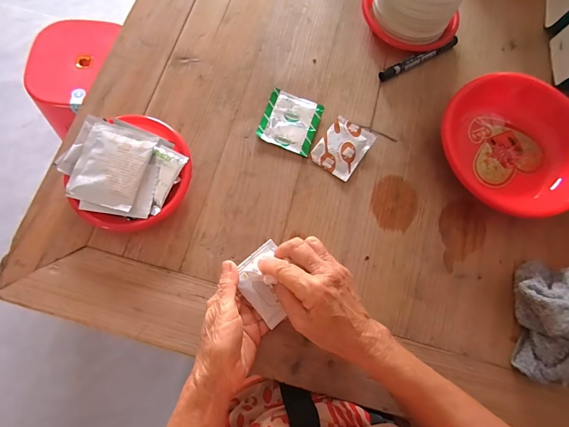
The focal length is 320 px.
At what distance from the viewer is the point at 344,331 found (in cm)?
28.2

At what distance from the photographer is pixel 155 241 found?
38.8 centimetres

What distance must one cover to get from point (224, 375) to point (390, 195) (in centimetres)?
28.6

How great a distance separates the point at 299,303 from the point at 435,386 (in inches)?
5.59

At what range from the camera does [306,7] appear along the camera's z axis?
1.612 feet

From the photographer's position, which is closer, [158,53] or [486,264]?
[486,264]

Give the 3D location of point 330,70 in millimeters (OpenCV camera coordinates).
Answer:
(66, -205, 465)

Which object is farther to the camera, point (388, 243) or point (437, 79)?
point (437, 79)

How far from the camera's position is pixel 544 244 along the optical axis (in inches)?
17.11

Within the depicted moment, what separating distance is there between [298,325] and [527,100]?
42.1cm

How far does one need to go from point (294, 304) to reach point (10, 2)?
6.493ft

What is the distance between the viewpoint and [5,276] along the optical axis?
0.37 m

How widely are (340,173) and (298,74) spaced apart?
161 mm

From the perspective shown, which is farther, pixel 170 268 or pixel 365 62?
pixel 365 62

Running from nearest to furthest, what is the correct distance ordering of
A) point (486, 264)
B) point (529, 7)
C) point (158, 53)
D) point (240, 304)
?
1. point (240, 304)
2. point (486, 264)
3. point (158, 53)
4. point (529, 7)

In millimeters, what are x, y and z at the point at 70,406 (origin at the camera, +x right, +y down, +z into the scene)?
(-718, 646, 1087)

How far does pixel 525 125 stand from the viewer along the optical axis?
443 mm

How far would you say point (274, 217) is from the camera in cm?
40.4

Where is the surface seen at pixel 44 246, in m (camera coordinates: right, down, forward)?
(-0.280, 0.038, 0.379)

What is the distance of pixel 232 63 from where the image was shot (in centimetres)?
45.9

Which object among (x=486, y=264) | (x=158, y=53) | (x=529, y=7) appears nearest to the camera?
(x=486, y=264)

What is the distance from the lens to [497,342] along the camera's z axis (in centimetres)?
38.1

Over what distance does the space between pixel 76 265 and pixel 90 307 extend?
53mm
